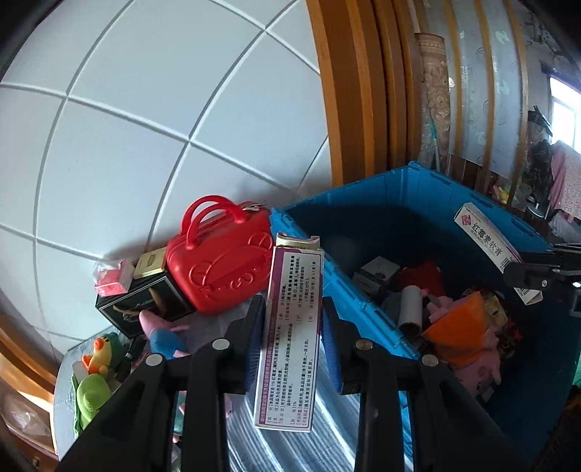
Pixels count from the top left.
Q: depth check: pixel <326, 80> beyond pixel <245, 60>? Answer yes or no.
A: Yes.
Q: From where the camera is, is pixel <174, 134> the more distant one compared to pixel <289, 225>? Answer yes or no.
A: Yes.
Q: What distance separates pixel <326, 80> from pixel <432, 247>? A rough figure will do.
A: Roughly 23 in.
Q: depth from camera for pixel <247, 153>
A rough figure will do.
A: Roughly 25 in.
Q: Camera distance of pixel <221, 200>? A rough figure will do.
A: Roughly 21 in.
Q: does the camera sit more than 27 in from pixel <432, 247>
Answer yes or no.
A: No.
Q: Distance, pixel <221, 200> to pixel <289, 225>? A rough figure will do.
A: Roughly 11 in.
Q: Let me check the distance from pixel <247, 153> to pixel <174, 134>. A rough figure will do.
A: Roughly 9 in.
